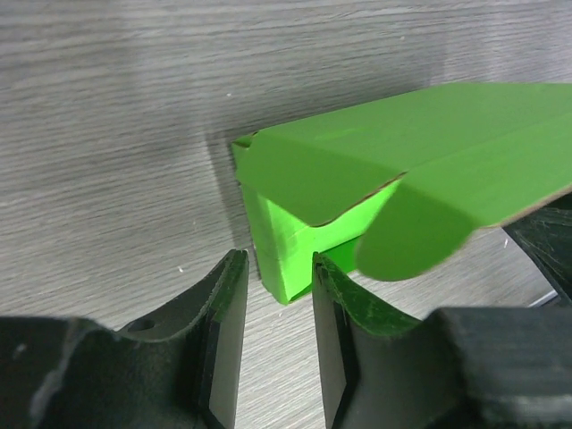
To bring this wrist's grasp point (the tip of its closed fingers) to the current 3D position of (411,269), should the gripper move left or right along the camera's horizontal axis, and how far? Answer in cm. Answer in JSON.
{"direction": "right", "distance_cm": 3.1}

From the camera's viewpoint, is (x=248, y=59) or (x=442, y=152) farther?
(x=248, y=59)

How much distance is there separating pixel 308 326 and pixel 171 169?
13.2 cm

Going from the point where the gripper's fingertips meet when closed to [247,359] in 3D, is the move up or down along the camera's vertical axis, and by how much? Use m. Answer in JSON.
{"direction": "down", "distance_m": 0.067}

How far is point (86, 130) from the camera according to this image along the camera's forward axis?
0.441ft

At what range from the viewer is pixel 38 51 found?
0.396 ft

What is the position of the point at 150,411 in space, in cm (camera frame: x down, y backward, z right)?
(2.8, -5.0, -2.0)

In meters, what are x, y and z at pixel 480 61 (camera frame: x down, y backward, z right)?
(-0.102, -0.228, 0.127)

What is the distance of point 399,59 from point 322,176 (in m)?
0.131

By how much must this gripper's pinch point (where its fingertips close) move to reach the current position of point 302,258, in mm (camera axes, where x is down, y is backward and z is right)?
(2, -23, 11)

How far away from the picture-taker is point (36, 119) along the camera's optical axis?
0.414ft

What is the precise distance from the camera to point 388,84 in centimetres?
19.8

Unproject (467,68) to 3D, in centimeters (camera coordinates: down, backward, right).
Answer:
(-9.6, -22.4, 11.7)

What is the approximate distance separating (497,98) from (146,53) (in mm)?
139

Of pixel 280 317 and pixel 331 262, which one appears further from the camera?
pixel 280 317

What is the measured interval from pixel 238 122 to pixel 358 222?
0.093 m

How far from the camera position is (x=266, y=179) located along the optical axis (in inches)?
5.00

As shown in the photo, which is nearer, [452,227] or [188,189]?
[452,227]

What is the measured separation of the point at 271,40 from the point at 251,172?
0.214 feet

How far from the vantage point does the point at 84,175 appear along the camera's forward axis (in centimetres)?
13.9

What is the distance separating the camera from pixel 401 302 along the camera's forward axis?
26.3 centimetres

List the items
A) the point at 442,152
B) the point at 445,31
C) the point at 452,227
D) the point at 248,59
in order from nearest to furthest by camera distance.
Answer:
the point at 452,227
the point at 442,152
the point at 248,59
the point at 445,31

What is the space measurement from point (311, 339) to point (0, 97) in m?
0.199

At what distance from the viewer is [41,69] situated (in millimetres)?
123

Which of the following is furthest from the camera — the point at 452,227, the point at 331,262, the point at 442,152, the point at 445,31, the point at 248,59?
the point at 445,31

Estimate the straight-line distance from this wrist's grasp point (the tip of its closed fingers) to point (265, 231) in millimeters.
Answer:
19

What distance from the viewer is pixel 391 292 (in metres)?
0.253
